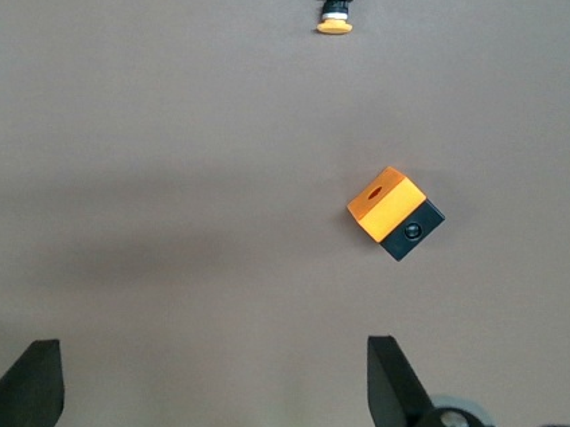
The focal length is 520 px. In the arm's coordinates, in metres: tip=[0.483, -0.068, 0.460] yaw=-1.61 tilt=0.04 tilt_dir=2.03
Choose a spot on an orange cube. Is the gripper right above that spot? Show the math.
Orange cube: at (394, 214)
Going straight down, the gripper lands at: (251, 154)
Error right in the image ≈ 0.155 m
Error up in the image ≈ -0.058 m
Image right, in the arm's axes = (cos(yaw), sin(yaw)) = (cos(-1.61), sin(-1.61)) = (-0.039, -0.999)
Image up, in the arm's axes = (-sin(yaw), cos(yaw)) = (0.999, -0.039)
Move = error right · image right + error up · image up = 0.155 · (-0.039, -0.999) + (-0.058) · (0.999, -0.039) = (-0.064, -0.153) m
Goal = tip + move = (0.483, -0.068) + (-0.064, -0.153) = (0.419, -0.221) m
Length of the move = √((-0.064)² + (-0.153)²) = 0.166 m
Lined up (within 0.02 m)? 0.166 ≥ 0.02, so no
